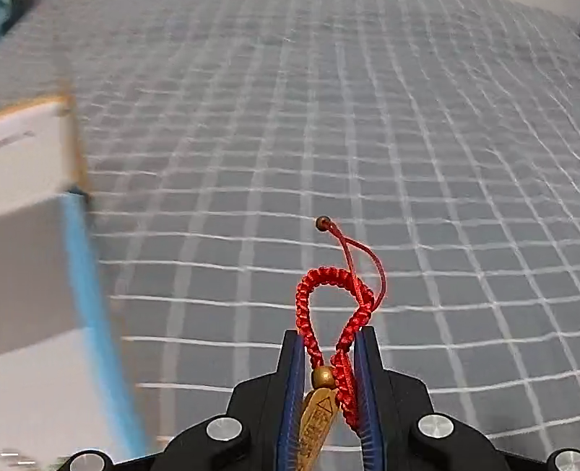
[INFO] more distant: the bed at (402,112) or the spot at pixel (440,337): bed at (402,112)
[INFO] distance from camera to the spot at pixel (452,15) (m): 0.881
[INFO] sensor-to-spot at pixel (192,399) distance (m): 0.272
